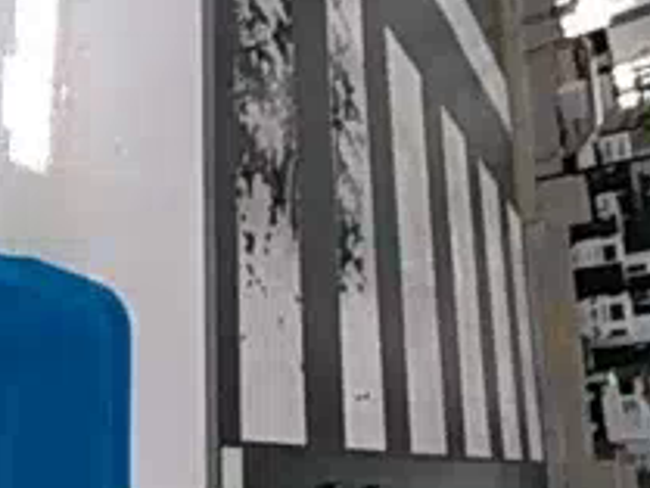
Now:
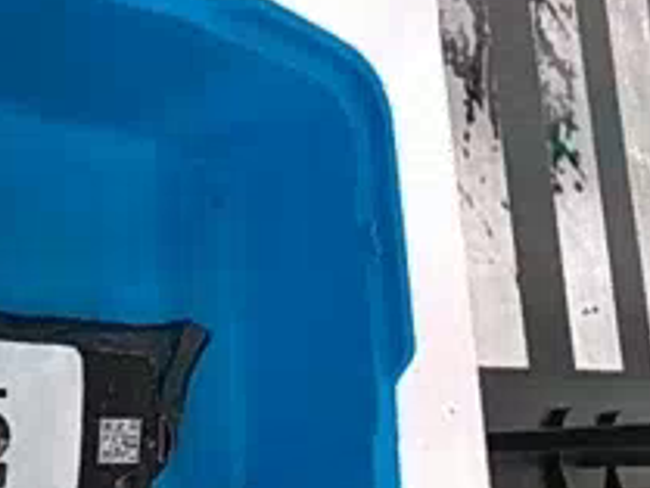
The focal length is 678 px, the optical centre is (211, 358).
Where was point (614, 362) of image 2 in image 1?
[378, 442]
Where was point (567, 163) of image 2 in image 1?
[352, 267]
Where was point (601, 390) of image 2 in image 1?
[367, 466]
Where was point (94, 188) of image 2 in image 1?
out of view
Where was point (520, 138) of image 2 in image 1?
[315, 242]
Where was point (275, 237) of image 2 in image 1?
[44, 403]
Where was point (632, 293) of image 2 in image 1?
[397, 383]
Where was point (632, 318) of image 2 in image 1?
[396, 406]
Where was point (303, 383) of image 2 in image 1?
out of view
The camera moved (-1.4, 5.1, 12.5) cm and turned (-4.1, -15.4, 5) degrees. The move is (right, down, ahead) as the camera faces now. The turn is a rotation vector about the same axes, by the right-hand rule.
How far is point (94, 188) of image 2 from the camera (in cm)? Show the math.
Match in image 1: out of view, so can't triangulate
Estimated depth: about 26.2 cm
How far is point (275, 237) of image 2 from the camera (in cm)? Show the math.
Match in image 1: (44, 403)
Lens distortion: small
Corrected for the turn = (44, 403) rotated by (4.1, 15.4, -5) degrees = (232, 360)
Shift in y = 360 - 237 = 123 px
Pixels from centre = 360 - 358 = 2 px
Depth = (focal length * move down - pixels from centre * move ahead) / shift = (678 * 5.1 - 2 * 12.5) / 123 = (3457.8 - 25) / 123 = 3432.8 / 123 = 27.9 cm
